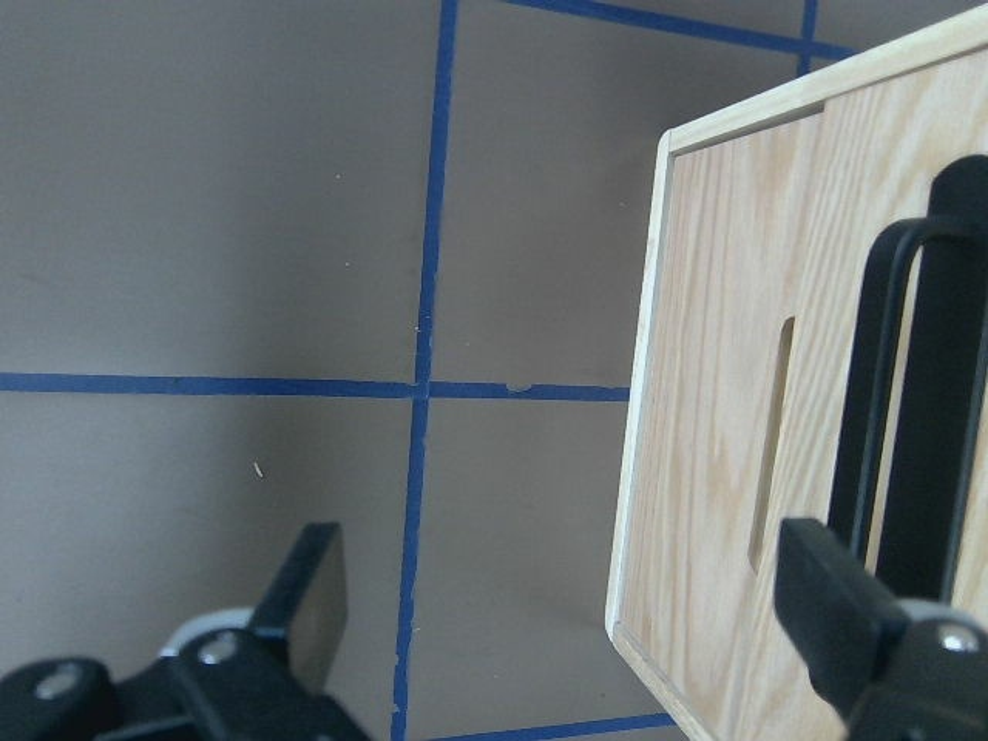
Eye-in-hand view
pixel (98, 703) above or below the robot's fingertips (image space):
below
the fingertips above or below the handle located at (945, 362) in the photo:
below
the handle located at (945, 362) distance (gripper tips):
14.8 centimeters
